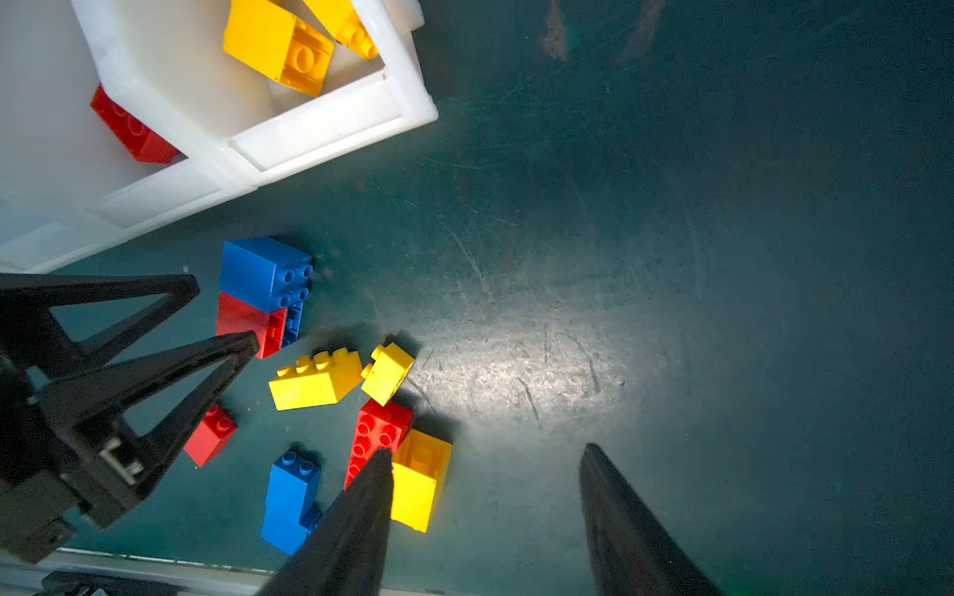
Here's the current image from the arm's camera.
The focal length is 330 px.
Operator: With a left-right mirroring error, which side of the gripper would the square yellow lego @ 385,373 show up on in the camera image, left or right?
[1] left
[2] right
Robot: [2] right
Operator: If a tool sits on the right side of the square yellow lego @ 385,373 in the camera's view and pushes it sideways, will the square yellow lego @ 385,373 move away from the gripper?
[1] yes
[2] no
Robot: [1] yes
